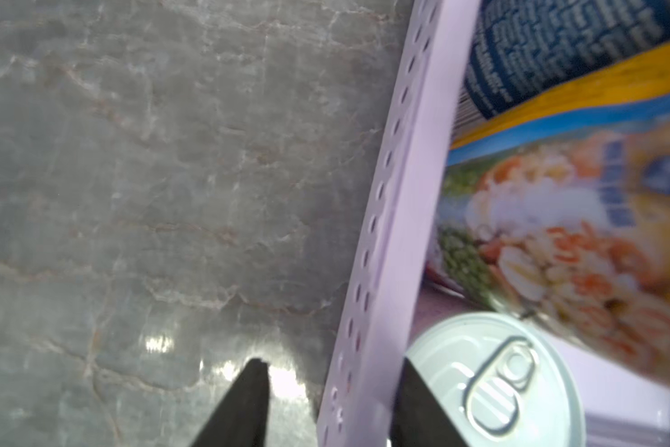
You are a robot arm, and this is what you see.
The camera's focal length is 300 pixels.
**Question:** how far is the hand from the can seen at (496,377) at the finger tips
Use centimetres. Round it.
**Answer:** 7 centimetres

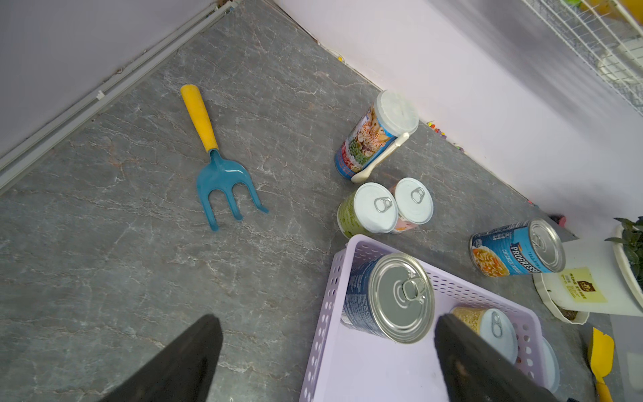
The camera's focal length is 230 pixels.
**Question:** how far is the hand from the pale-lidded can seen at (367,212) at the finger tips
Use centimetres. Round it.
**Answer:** 24 centimetres

